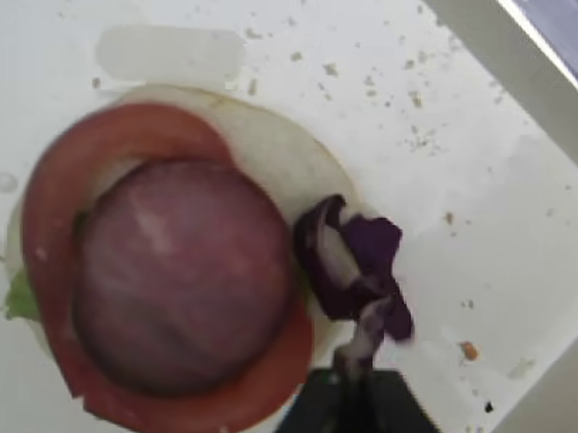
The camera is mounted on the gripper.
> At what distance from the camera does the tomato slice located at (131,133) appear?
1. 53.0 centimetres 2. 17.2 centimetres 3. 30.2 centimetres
2
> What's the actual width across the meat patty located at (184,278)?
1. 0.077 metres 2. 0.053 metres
2
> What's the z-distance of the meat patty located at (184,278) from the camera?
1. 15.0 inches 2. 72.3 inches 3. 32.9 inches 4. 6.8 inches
4
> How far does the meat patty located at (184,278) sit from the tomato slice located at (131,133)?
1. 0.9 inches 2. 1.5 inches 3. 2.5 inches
2
